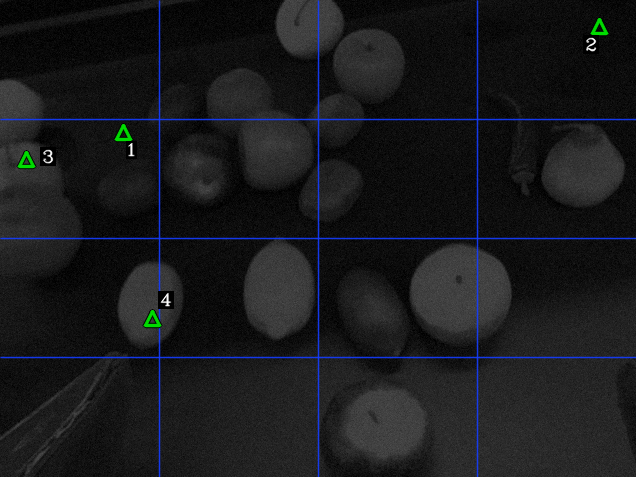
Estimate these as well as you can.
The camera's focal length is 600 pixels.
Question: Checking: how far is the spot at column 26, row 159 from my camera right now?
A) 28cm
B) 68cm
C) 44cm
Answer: B

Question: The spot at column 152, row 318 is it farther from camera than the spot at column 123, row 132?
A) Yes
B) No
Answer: B

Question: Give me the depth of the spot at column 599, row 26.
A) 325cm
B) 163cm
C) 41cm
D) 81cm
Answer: D

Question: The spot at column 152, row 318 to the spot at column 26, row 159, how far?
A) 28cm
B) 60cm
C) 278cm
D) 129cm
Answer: A

